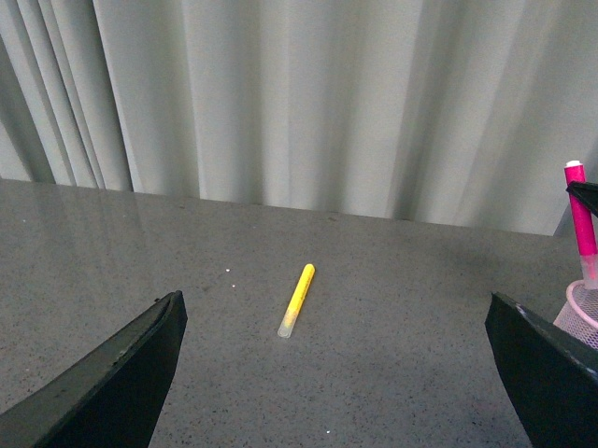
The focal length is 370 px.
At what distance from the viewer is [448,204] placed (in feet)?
2.175

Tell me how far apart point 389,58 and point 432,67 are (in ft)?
0.237

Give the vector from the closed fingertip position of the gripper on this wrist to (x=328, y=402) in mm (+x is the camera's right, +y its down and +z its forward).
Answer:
(21, 151, 267)

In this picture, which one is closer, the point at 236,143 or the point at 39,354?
the point at 39,354

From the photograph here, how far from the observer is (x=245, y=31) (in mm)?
558

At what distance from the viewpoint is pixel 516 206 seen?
0.664m

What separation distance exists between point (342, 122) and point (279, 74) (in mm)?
127

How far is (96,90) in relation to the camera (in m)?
0.628

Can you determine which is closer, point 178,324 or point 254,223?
point 178,324

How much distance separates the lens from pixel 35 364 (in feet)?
1.284

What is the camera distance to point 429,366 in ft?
1.351

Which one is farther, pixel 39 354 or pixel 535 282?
pixel 535 282

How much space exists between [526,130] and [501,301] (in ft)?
2.033

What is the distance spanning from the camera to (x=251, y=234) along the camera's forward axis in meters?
0.626

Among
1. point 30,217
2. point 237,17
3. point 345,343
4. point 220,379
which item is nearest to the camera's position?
point 220,379

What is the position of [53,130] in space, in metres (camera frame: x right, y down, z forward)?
(-0.460, -0.187, 0.694)

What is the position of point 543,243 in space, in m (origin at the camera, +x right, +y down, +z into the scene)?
(0.427, 0.023, 0.644)

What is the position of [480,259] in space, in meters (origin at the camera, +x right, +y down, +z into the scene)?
(0.291, 0.048, 0.592)

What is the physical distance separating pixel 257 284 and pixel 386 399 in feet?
0.739

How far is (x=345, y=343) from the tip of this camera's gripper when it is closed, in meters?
0.353

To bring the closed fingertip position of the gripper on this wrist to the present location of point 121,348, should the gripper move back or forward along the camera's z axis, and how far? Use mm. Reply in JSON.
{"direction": "back", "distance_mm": 27}

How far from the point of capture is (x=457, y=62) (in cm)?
54.9

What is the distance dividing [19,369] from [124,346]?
1.383 ft

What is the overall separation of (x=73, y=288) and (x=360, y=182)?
47.3cm

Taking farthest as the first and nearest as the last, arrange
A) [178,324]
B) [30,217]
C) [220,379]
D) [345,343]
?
[30,217] → [345,343] → [220,379] → [178,324]

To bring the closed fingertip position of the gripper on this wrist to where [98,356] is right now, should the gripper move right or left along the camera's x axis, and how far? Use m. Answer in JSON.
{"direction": "left", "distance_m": 0.048}

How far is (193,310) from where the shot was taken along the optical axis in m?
0.469
